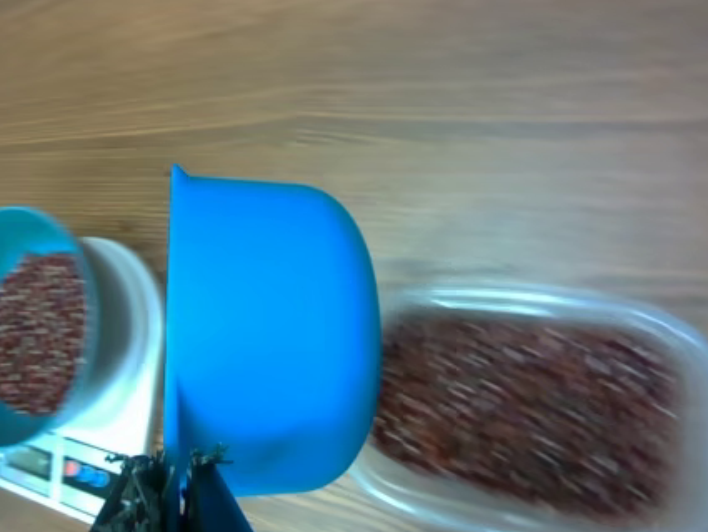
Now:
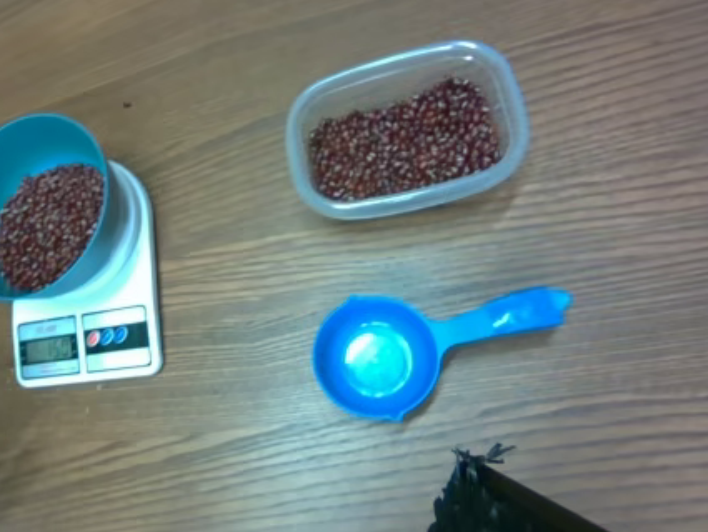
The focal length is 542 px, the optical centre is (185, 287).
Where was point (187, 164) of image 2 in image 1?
hidden
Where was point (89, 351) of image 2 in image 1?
[64, 479]
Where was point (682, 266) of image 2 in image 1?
out of view
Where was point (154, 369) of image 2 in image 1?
out of view
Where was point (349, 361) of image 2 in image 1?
out of view
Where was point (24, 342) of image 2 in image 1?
hidden
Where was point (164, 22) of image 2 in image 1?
[242, 65]
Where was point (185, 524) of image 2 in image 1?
out of view
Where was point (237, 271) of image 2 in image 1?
hidden
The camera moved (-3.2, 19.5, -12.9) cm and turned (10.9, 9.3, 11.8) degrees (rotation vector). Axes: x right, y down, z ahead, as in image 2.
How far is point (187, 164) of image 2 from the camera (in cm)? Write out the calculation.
In image 1: hidden, so can't triangulate
Estimated depth: about 53.0 cm
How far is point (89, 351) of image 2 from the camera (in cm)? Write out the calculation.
In image 1: (64, 479)
Lens distortion: small
Corrected for the turn = (64, 479) rotated by (-10.9, -9.3, -11.8) degrees = (11, 652)
Parallax in y = 652 - 351 = 301 px
Pixels from centre = 652 - 287 = 365 px
Depth = (focal length * move down - pixels from centre * move ahead) / parallax = (542 * 19.5 - 365 * (-12.9)) / 301 = (10569 - (-4708.5)) / 301 = 15277.5 / 301 = 50.8 cm
